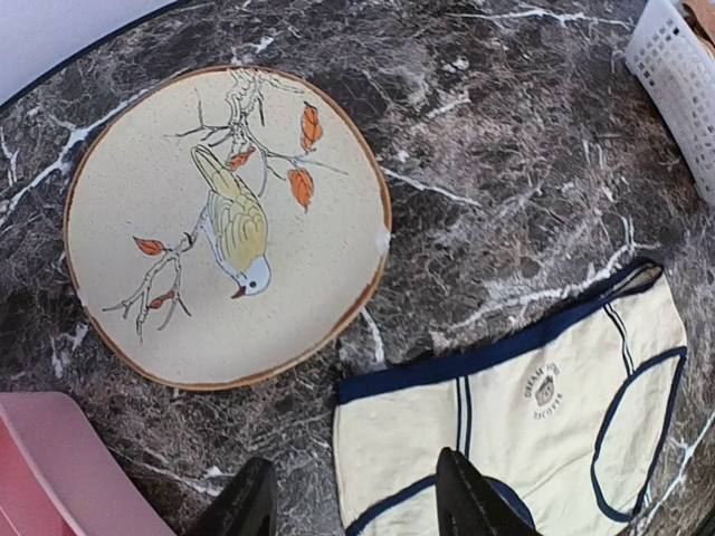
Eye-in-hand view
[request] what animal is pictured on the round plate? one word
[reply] Bird
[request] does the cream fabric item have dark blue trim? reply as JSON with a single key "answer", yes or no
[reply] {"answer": "yes"}
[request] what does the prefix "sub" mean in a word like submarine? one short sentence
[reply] The prefix "sub" means under or below.
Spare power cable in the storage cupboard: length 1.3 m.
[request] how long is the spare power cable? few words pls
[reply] 1.3 m long
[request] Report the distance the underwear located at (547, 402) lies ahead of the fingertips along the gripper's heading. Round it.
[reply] 4 inches
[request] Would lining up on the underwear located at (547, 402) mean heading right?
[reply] Yes
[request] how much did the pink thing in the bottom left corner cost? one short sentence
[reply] I can't tell its price from the photo.
